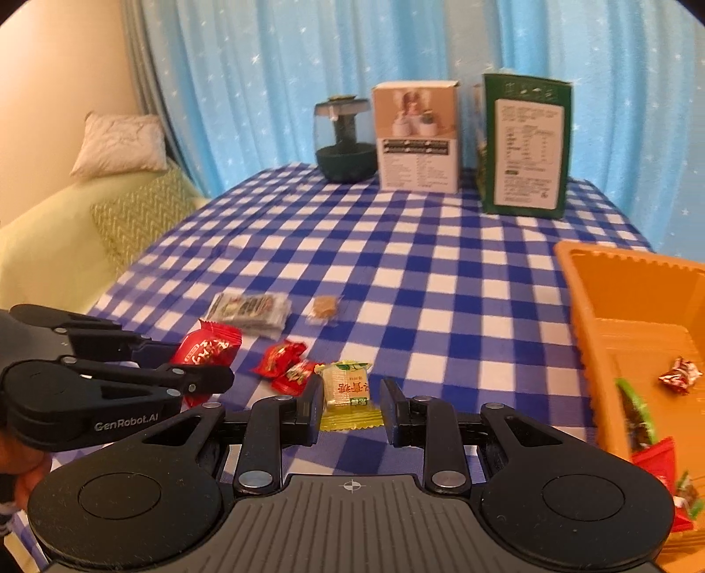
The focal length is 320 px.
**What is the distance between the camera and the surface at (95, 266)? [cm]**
100.7 centimetres

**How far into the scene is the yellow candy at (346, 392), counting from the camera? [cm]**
13.6 centimetres

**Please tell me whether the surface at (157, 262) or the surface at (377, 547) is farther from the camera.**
The surface at (157, 262)

